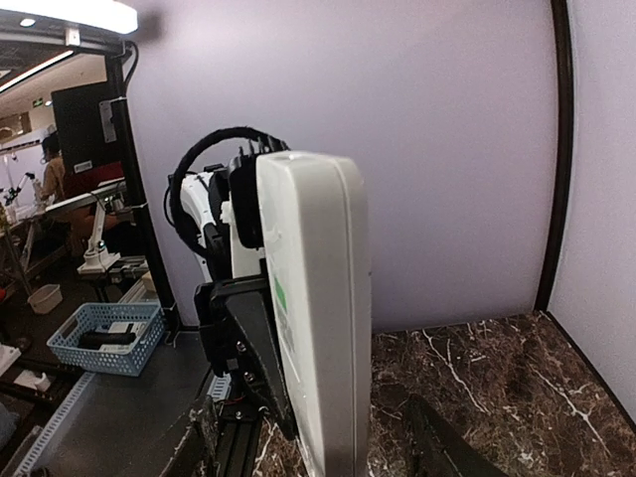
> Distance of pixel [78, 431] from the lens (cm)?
52.6 cm, roughly.
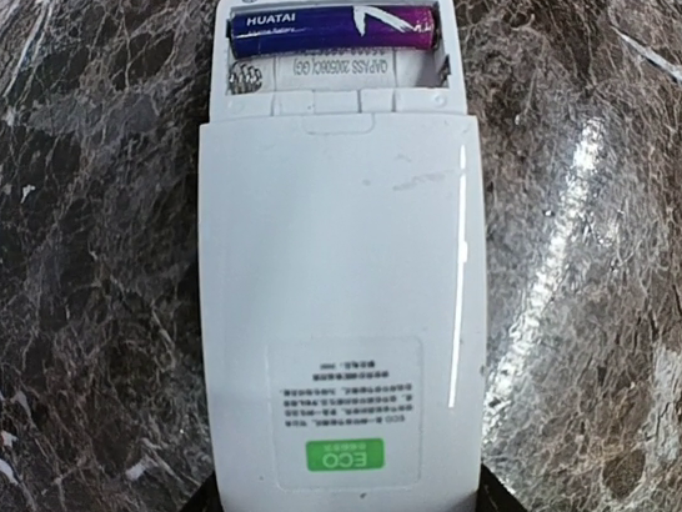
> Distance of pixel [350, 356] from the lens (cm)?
7.6 cm, roughly.
